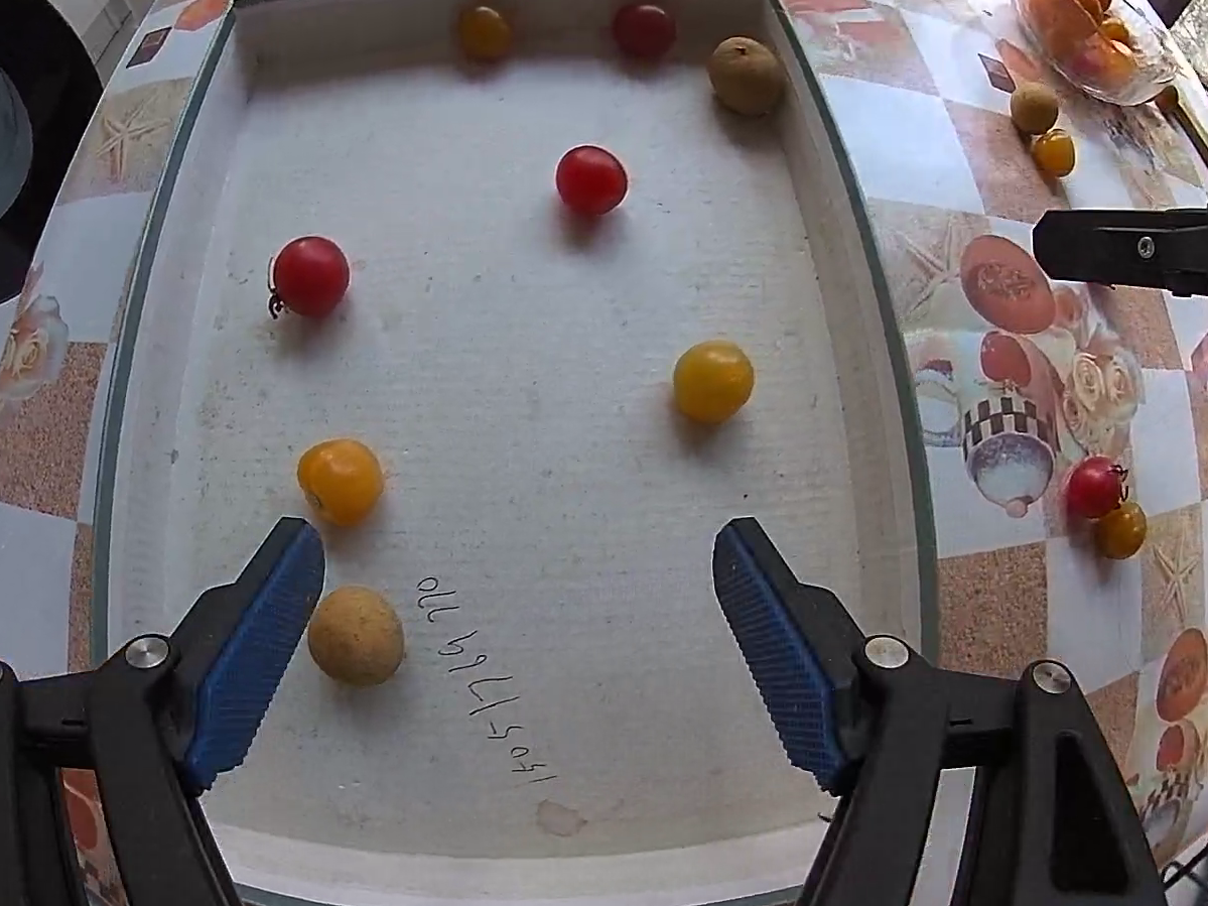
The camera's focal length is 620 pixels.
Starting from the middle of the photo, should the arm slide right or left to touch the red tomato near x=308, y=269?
Left
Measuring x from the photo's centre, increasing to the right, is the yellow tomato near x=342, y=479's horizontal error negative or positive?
Negative
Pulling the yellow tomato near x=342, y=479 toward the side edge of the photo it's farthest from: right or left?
Right
